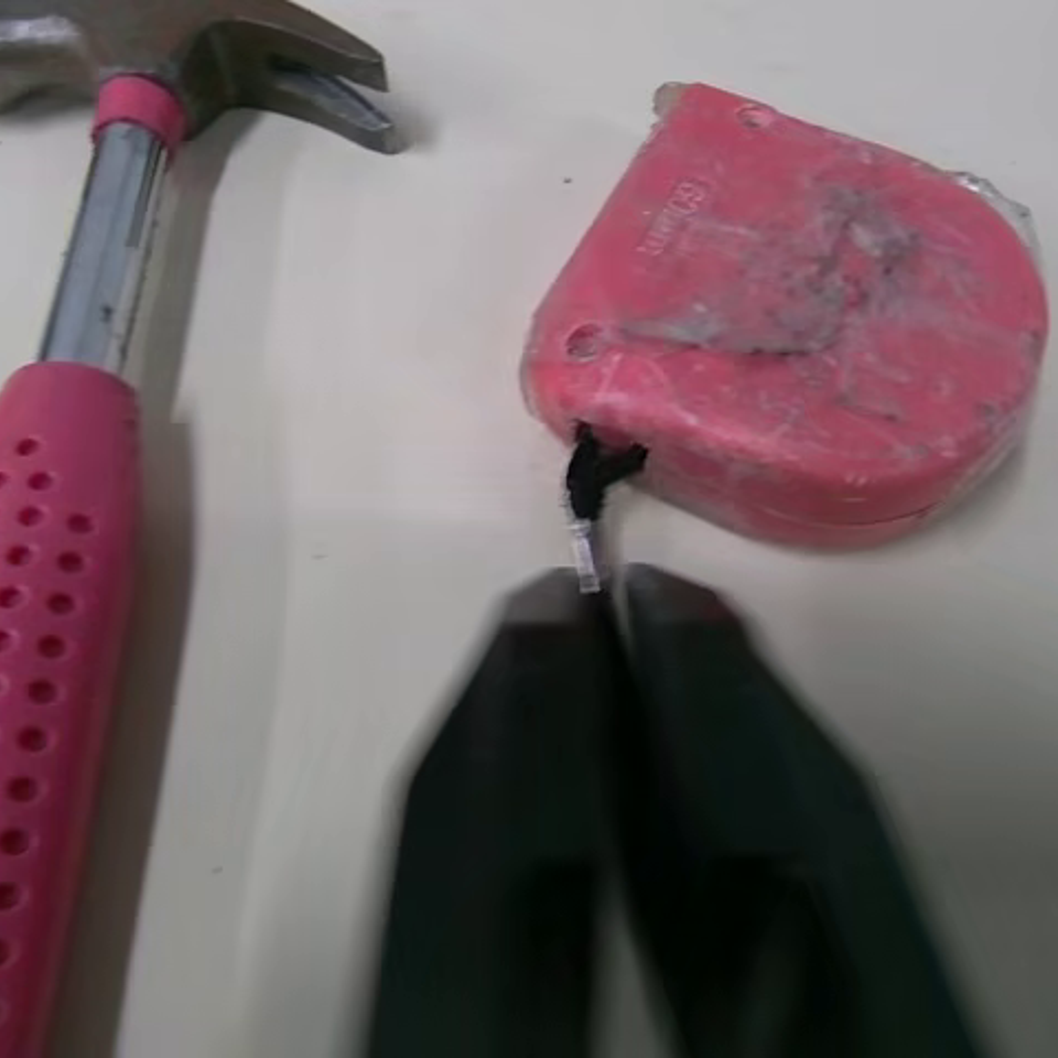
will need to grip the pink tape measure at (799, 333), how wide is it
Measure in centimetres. 5.6
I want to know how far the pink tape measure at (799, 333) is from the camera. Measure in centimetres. 10.0
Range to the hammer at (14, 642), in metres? 0.086
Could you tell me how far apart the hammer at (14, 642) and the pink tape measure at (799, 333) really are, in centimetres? 9.1
